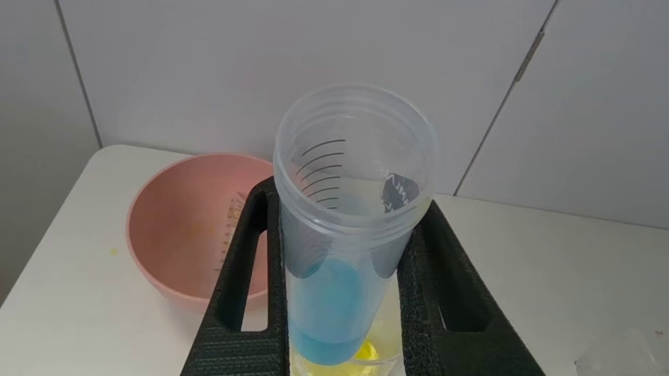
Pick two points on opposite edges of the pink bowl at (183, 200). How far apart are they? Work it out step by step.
Real size ≈ 12.8 cm
Opposite edges: (154, 285), (219, 153)
Apparent size = √((219 − 154)² + (285 − 153)²) = 147 px
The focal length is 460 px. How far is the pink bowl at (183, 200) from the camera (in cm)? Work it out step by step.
Depth = focal length × real size / apparent size = 460 × 12.8 / 147 = 40.1 cm
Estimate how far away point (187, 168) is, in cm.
40.8
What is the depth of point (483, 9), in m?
0.351
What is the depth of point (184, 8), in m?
0.374
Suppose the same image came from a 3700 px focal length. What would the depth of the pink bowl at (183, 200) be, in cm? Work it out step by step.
Depth = focal length × real size / apparent size = 3700 × 12.8 / 147 = 322.2 cm
